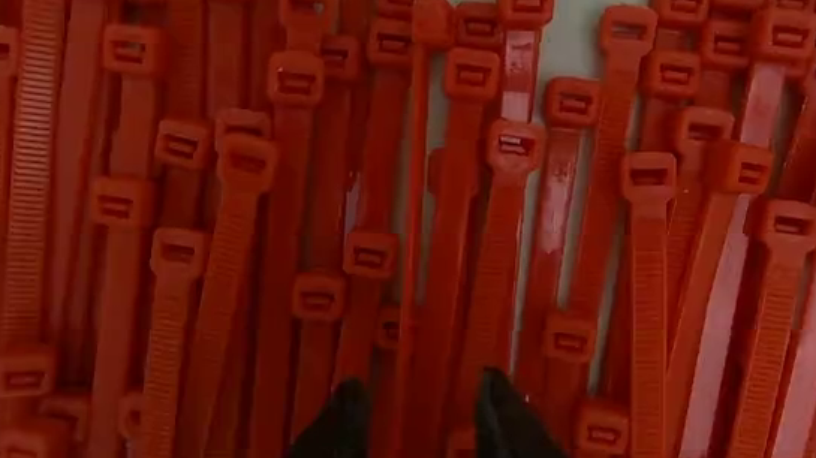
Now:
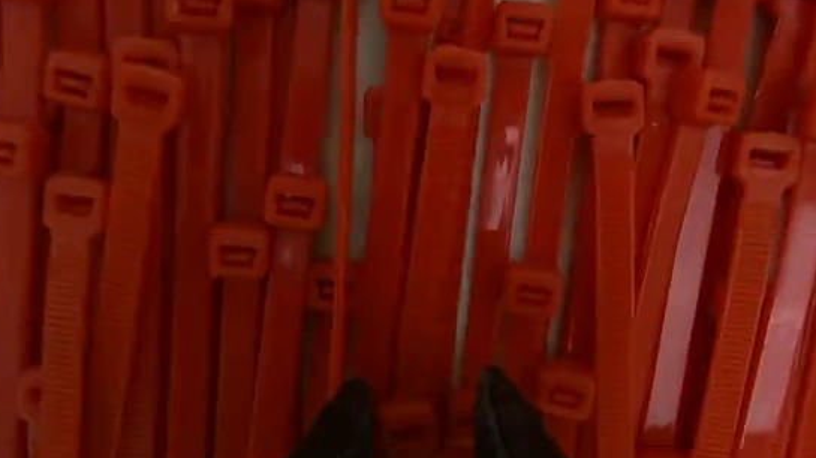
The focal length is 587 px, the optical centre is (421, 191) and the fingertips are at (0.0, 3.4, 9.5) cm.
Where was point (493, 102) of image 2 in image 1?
[544, 169]
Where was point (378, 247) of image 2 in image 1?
[435, 293]
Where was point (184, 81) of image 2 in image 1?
[278, 148]
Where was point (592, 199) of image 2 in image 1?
[629, 258]
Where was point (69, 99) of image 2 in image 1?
[176, 160]
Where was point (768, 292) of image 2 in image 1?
[792, 345]
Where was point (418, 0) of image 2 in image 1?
[478, 75]
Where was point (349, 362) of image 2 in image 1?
[410, 398]
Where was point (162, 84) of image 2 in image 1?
[261, 152]
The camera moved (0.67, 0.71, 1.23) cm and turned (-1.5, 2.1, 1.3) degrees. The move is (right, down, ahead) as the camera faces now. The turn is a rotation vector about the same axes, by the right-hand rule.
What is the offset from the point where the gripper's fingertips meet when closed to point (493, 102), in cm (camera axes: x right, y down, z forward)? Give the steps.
Match in image 1: (544, 169)
Lens distortion: small
Corrected for the turn = (544, 169) rotated by (1.5, -2.1, -1.3) degrees = (521, 151)
Shift in y = 151 − 102 = 49 px
Pixels from centre = 151 − 191 = -40 px
Depth = (focal length × move down − pixels from centre × move ahead) / shift = (587 × 0.71 − (-40) × 1.23) / 49 = (416.77 − (-49.2)) / 49 = 465.97 / 49 = 9.5 cm
Right of the camera = (x − centre x) × depth / focal length = (493 − 421) × 9.5 / 587 = 1.2 cm
Down from the camera = (y − centre y) × depth / focal length = (102 − 191) × 9.5 / 587 = -1.4 cm
From the fingertips = (right, down, depth) − fingertips = (1.2, -1.4, 9.5) − (0.0, 3.4, 9.5) = (1.2, -4.8, 0.0) cm
Between the fingers? no
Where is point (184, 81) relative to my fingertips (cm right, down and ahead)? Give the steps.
Match in image 1: (278, 148)
Lens distortion: small
Corrected for the turn = (278, 148) rotated by (1.5, -2.1, -1.3) degrees = (254, 136)
Shift in x = 254 − 184 = 70 px
Pixels from centre = 254 − 421 = -167 px
Depth = (focal length × move right − pixels from centre × move ahead) / shift = (587 × 0.67 − (-167) × 1.23) / 70 = (393.29 − (-205.41)) / 70 = 598.7 / 70 = 8.6 cm
Right of the camera = (x − centre x) × depth / focal length = (184 − 421) × 8.6 / 587 = -3.5 cm
Down from the camera = (y − centre y) × depth / focal length = (81 − 191) × 8.6 / 587 = -1.6 cm
From the fingertips = (right, down, depth) − fingertips = (-3.5, -1.6, 8.6) − (0.0, 3.4, 9.5) = (-3.5, -5.0, -0.9) cm
Between the fingers? no
